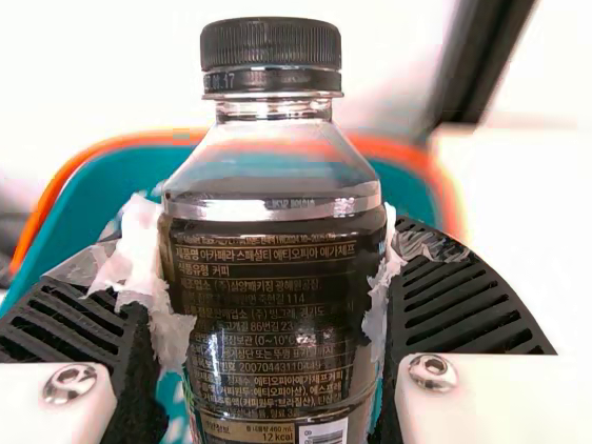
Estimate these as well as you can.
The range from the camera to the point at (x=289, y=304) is 90mm.
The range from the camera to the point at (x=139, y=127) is 487mm.
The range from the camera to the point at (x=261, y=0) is 335mm.
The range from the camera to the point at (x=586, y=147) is 334mm.
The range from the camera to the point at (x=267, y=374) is 94mm.
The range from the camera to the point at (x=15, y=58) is 426mm.
